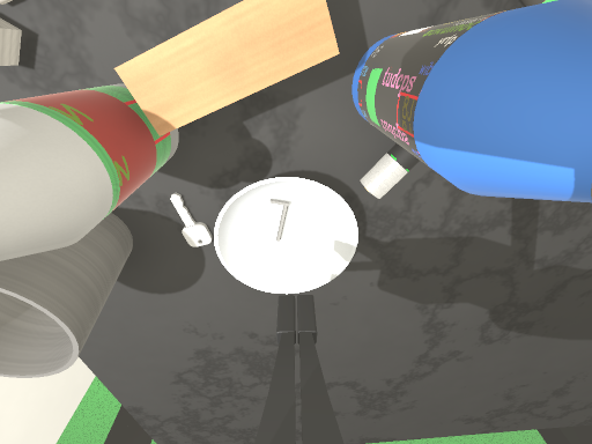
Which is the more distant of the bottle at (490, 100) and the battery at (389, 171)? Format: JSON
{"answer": "battery"}
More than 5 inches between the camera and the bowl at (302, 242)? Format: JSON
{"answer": true}
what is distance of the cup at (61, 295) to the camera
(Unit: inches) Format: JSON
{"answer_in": 6}
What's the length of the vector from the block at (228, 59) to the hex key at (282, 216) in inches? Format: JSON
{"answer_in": 5}
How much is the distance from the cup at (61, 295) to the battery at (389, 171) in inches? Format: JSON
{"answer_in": 8}
